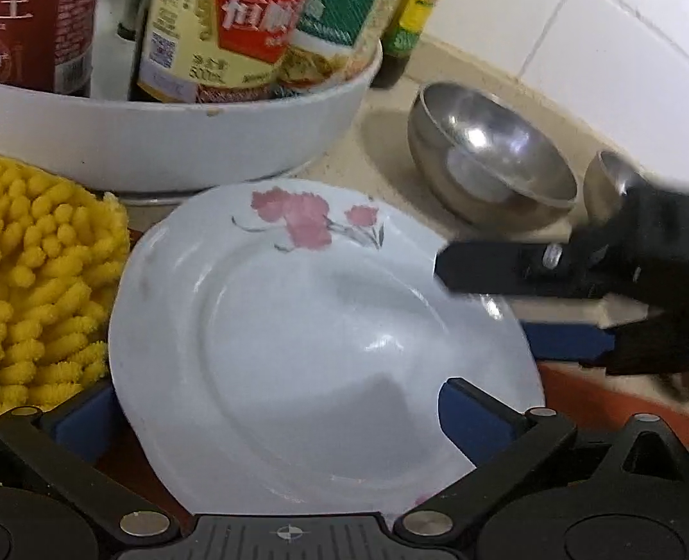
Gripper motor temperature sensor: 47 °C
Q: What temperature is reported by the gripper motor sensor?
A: 47 °C
Q: Need the closer of the point at pixel (605, 401) and the white round rack at pixel (137, 132) to the camera.
A: The white round rack.
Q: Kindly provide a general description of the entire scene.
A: A white plate decorated with pink flowers lies at the center of the view, with the dark fingers of a gripper around it. A yellow chenille item is to its left, and metal bowls stand on the counter behind it to the right. Bottles with printed labels are gathered in a white round tray at the back, near a tiled wall.
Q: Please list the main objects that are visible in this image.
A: A floral plate, a yellow chenille item, metal bowls, a white round tray holding bottles, and parts of a gripper are visible.
